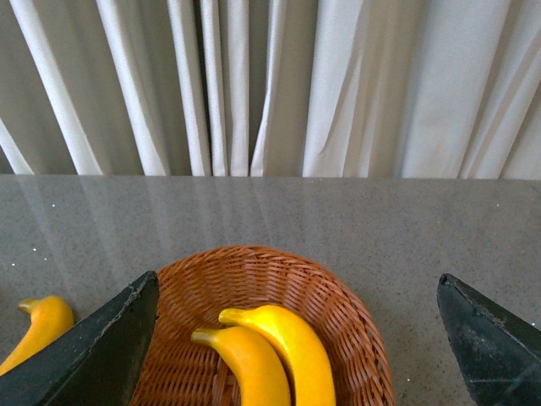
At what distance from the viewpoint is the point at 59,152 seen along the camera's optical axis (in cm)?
66.4

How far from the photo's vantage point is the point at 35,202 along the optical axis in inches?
22.48

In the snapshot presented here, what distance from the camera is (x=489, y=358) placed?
0.08 m

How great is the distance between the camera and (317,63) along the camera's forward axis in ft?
1.65

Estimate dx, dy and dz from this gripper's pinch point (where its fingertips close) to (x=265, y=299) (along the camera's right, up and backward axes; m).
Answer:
(-0.014, -0.078, -0.264)

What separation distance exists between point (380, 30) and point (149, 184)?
0.46m

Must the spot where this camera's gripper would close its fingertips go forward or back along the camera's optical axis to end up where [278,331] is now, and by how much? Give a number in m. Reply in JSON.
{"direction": "forward", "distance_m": 0.194}

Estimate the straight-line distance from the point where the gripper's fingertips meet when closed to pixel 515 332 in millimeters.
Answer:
54

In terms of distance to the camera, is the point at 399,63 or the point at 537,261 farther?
the point at 399,63

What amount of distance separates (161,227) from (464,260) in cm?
42.8

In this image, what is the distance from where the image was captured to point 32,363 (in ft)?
0.21

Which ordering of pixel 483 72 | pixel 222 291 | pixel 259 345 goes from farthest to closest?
pixel 483 72 → pixel 222 291 → pixel 259 345

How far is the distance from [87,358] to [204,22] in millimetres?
522

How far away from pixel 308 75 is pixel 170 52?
0.761ft

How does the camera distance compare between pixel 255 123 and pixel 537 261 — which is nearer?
pixel 537 261

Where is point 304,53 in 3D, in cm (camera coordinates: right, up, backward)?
(5.3, 23.8, -52.2)

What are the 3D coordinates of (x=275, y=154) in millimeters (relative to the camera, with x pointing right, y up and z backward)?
(10, 97, -622)

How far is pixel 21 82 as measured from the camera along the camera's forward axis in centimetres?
58.9

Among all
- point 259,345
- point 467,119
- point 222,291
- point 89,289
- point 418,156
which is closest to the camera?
point 259,345

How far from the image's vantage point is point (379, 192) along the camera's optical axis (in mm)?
580

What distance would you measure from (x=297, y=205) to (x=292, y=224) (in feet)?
0.18

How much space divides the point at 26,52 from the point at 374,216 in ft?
2.08

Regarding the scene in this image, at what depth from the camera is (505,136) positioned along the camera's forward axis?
1.805ft

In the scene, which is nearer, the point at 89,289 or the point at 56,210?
the point at 89,289

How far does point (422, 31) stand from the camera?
49.2 centimetres

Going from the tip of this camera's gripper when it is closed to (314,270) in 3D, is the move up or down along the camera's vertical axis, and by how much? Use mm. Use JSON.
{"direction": "down", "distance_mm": 40}

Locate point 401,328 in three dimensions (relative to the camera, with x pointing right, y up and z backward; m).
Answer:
(0.138, -0.128, -0.352)
